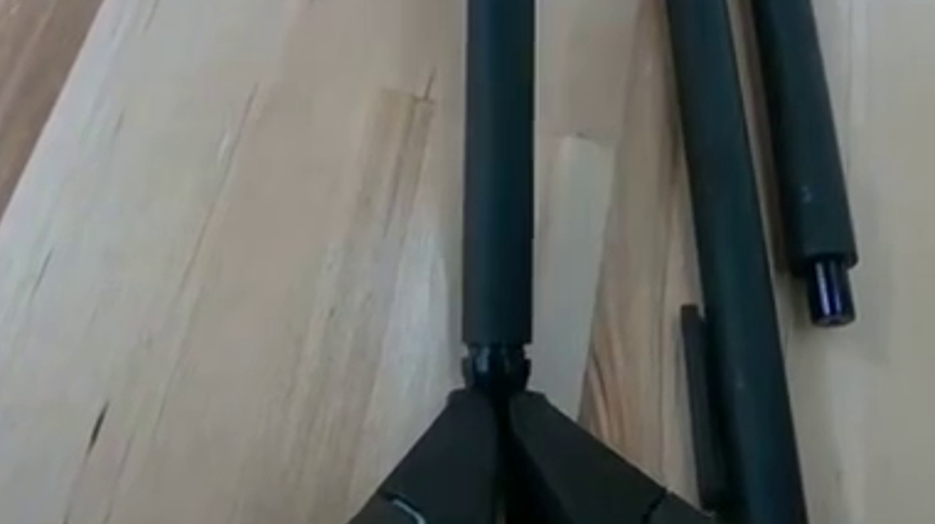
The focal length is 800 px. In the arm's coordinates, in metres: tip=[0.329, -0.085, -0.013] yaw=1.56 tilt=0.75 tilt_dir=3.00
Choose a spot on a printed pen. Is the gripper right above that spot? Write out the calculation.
Printed pen: at (495, 116)
Spot straight below the gripper: (514, 433)
Gap right in the picture ≈ -0.003 m
Gap up in the picture ≈ 0.043 m
Picture right, in the arm's axes = (cos(yaw), sin(yaw)) = (cos(1.56), sin(1.56)) = (0.011, 1.000)
Picture up, in the arm's axes = (-sin(yaw), cos(yaw)) = (-1.000, 0.011)
Move = gap right × picture right + gap up × picture up = -0.003 × (0.011, 1.000) + 0.043 × (-1.000, 0.011) = (-0.043, -0.003) m
Target = tip + move = (0.329, -0.085) + (-0.043, -0.003) = (0.286, -0.088) m
Length of the move = √((-0.043)² + (-0.003)²) = 0.043 m
Lined up (within 0.02 m)? 0.043 ≥ 0.02, so no
